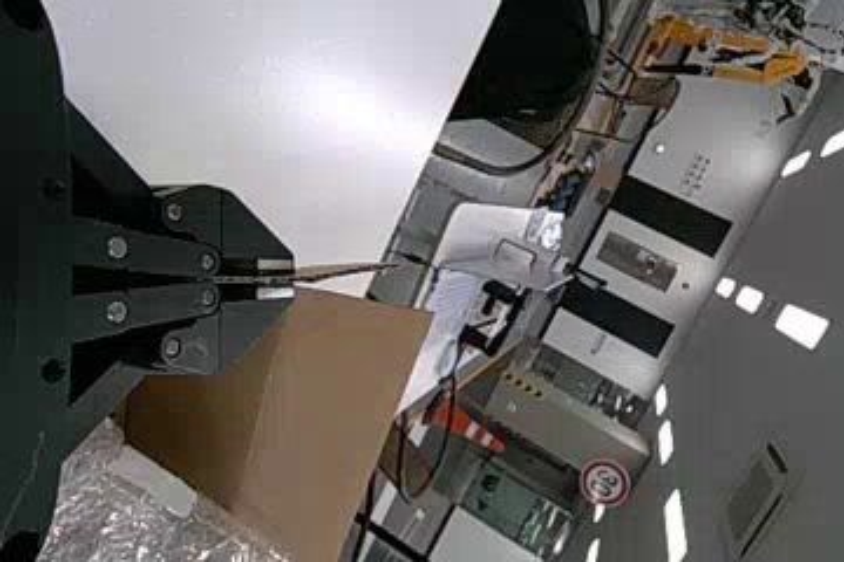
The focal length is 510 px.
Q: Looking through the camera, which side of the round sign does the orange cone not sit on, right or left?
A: right
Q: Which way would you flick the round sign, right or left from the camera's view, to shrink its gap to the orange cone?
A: left
